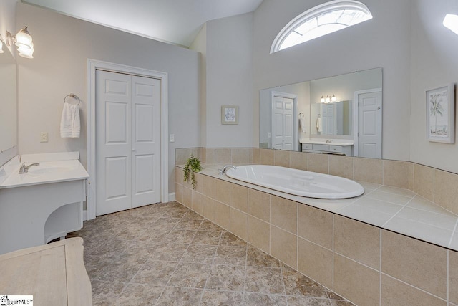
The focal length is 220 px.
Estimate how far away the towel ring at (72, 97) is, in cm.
262.1
